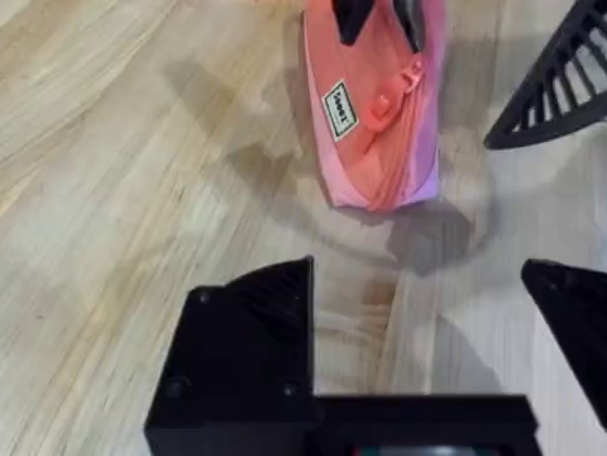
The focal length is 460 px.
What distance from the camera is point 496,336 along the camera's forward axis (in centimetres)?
27.9

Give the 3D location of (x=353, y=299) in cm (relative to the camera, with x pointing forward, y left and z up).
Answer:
(27.5, -3.0, -4.3)

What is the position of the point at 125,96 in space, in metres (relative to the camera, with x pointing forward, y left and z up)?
(0.324, 0.123, 0.091)

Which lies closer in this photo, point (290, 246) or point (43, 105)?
point (290, 246)

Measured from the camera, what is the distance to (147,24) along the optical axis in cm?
36.3

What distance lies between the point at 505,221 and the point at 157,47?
0.29 metres

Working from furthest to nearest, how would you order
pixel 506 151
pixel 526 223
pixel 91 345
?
pixel 506 151 > pixel 526 223 > pixel 91 345

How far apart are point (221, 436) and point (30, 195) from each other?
0.23 meters

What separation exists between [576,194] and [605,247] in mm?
47

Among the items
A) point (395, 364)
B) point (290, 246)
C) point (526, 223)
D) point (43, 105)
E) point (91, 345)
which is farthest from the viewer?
point (526, 223)

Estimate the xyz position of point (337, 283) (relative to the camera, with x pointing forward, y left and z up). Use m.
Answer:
(0.279, -0.021, -0.033)

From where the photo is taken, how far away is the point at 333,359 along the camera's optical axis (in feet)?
0.84

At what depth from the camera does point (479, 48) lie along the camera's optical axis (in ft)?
1.39

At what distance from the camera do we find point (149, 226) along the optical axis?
27.7 cm

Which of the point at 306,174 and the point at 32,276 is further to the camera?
the point at 306,174

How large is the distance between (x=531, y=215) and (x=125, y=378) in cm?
28.7

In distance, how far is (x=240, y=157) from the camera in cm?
31.4

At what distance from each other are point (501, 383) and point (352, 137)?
0.17 metres

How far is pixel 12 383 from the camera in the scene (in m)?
0.22

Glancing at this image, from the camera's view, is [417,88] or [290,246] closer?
[417,88]

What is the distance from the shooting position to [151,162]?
0.30 metres

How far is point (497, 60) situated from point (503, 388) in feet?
0.98

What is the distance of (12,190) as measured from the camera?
0.898 feet
